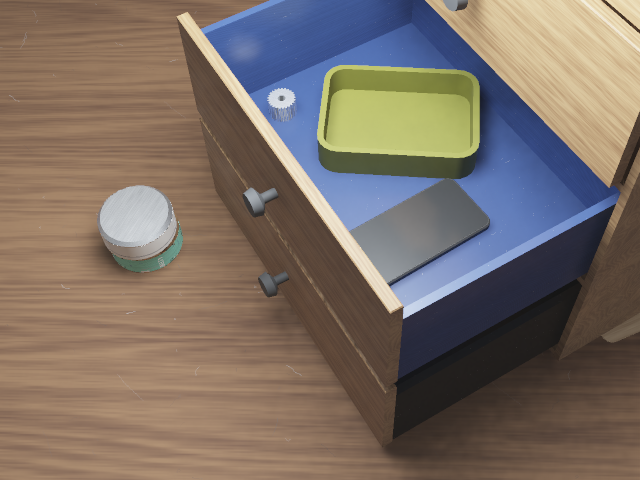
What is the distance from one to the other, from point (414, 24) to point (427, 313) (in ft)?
1.441

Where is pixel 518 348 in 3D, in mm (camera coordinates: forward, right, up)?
(877, 200, -109)

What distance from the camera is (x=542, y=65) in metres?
0.694

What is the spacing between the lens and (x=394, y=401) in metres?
0.795

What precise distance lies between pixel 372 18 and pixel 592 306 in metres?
0.391

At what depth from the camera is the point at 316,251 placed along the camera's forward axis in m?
0.759

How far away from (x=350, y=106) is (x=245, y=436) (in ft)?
1.196

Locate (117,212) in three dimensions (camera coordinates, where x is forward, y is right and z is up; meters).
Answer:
(0.978, -0.227, 0.031)

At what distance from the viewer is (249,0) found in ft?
4.167

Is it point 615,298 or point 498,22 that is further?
point 615,298

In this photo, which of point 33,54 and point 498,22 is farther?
point 33,54

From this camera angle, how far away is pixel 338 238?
26.96 inches

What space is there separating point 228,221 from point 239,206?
0.079 meters

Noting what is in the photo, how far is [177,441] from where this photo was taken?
89.9 cm

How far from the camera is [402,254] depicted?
0.821m

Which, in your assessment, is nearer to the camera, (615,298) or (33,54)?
(615,298)

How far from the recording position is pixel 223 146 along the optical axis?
35.77 inches
